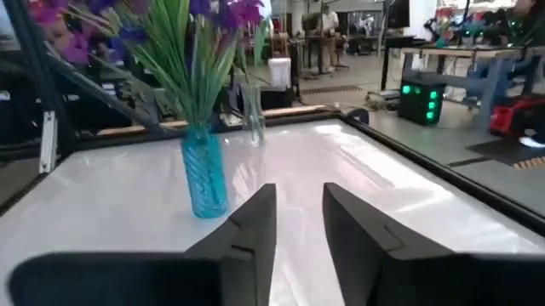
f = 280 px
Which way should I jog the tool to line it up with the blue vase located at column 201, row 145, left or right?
Left, judging by the image.
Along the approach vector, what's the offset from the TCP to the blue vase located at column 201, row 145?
The blue vase located at column 201, row 145: 25.5 centimetres.
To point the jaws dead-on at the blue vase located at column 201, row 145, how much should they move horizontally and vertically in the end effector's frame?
Shift 10.5 centimetres to the left and 6.8 centimetres down.
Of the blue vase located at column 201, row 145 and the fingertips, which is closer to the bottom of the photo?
The fingertips are nearer the bottom of the photo than the blue vase located at column 201, row 145.
